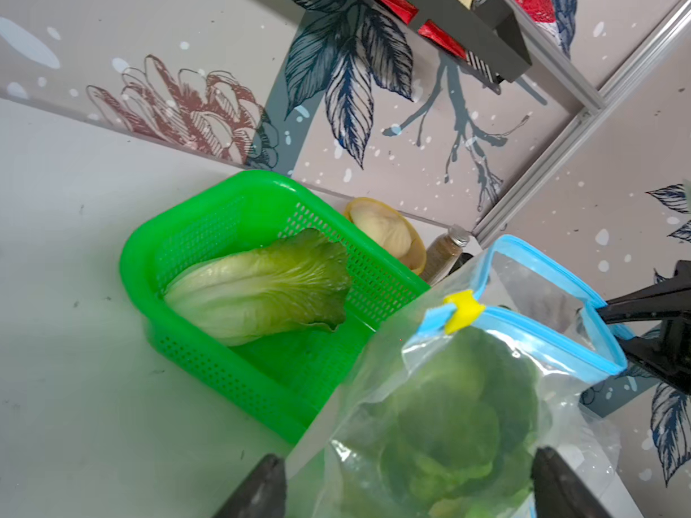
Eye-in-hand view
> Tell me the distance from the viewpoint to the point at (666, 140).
It's about 685 millimeters away.
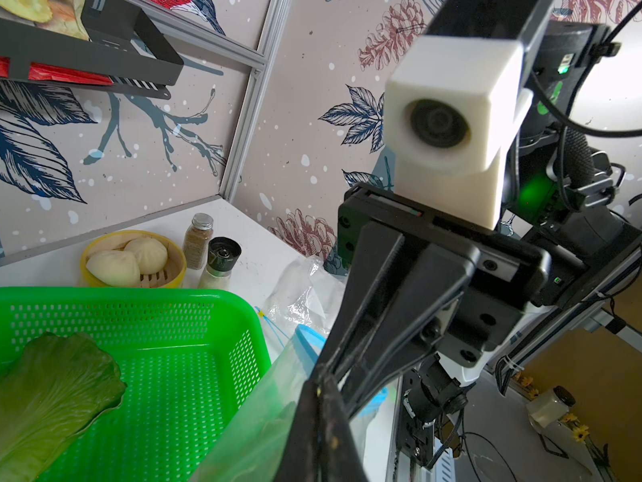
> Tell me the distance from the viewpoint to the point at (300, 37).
It's about 730 millimeters away.
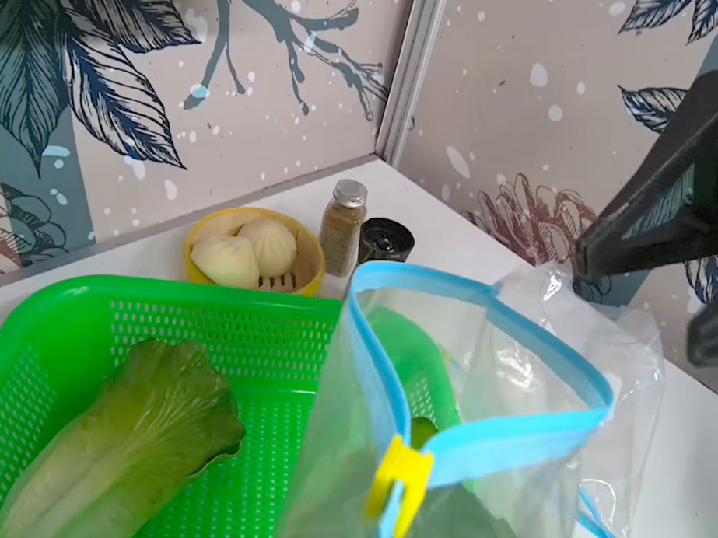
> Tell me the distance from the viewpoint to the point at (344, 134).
It's about 979 millimeters away.
